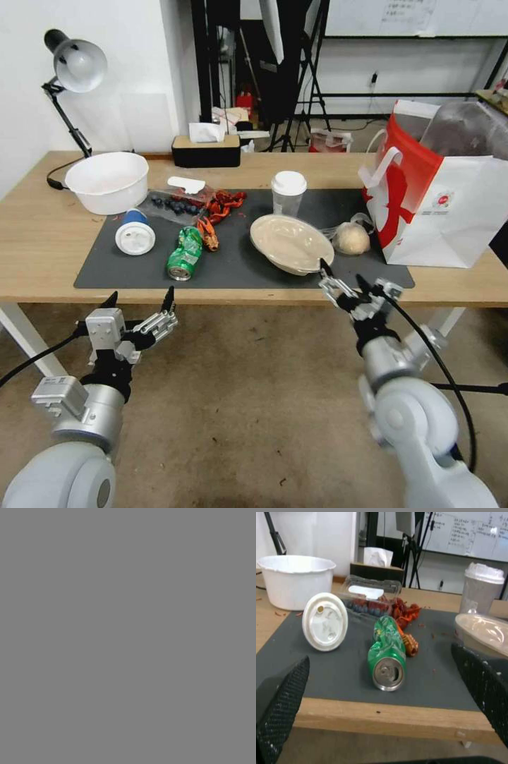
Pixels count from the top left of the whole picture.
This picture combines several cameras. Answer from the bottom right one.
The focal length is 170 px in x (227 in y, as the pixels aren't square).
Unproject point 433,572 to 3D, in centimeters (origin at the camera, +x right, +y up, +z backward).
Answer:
(82.3, 79.3, -282.6)

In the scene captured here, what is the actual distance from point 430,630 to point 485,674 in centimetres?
43.7

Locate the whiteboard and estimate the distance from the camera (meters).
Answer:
[477, 533], 2.492 meters

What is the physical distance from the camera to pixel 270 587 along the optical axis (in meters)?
0.45

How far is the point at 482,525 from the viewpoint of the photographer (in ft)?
8.08

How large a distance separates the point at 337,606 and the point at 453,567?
9.466 ft

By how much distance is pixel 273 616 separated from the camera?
1.435ft

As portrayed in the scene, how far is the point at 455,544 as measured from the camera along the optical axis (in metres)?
2.52

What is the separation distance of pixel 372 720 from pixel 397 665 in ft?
0.25

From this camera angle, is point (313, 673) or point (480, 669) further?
point (313, 673)

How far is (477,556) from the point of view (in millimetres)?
2616

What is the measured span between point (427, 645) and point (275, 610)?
0.43 m

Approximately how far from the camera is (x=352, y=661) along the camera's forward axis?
0.35m

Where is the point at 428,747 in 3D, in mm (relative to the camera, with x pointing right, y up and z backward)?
(304, -547, -1157)

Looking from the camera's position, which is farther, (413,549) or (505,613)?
(413,549)

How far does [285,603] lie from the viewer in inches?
18.00

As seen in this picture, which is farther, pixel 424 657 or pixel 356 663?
pixel 424 657

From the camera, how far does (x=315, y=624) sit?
1.053 feet
